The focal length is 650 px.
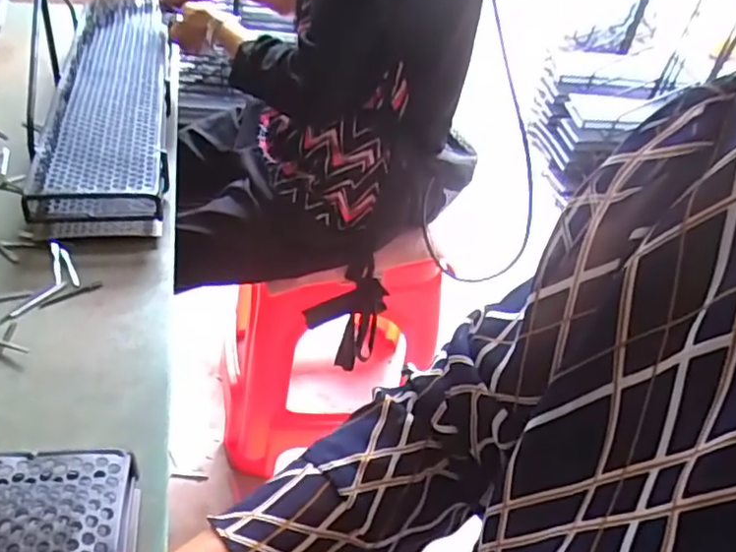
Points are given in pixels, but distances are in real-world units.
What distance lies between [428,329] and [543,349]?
2.807 ft

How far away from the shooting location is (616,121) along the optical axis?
2143 mm

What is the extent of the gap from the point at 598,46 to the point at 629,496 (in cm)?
275.5

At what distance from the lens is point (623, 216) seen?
0.918ft

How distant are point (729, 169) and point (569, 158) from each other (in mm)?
2124

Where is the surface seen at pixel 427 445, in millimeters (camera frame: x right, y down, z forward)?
(32, 94, 365)

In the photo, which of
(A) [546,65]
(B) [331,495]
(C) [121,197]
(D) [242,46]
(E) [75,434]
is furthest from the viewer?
(A) [546,65]

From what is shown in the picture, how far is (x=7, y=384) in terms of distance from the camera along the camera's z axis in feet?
1.823

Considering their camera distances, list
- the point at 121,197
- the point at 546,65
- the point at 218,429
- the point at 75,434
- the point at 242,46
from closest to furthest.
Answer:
1. the point at 75,434
2. the point at 121,197
3. the point at 242,46
4. the point at 218,429
5. the point at 546,65

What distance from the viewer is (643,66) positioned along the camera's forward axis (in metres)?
2.344

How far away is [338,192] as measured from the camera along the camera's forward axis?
2.871ft

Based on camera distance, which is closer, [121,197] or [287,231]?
[121,197]

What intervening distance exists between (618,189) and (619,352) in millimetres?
66

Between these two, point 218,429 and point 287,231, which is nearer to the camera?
point 287,231

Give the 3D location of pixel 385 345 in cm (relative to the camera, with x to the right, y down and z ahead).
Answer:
(3.6, 16.6, 154.5)

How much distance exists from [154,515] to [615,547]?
0.351m

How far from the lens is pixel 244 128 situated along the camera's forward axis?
105.8 centimetres

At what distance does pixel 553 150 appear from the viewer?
7.604 ft

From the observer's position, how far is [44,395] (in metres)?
0.559

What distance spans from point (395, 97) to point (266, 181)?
0.223 meters

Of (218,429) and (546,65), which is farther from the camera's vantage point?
(546,65)

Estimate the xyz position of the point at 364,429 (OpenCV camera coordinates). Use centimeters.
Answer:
(-0.3, 8.8, 37.2)

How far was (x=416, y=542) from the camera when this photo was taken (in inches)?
15.20
